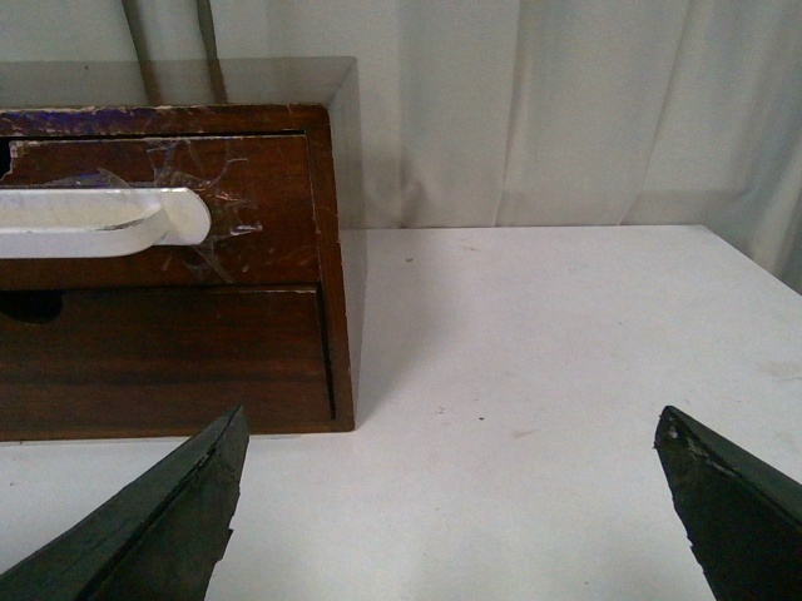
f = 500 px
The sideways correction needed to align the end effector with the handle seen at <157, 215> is 128 mm to the left.
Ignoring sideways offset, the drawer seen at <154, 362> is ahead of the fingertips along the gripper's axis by 168 mm.
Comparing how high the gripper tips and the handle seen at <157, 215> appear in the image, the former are lower.
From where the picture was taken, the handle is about 243 mm away.
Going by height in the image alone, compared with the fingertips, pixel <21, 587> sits lower.
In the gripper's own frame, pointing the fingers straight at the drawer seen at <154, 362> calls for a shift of 159 mm to the left and 111 mm down.
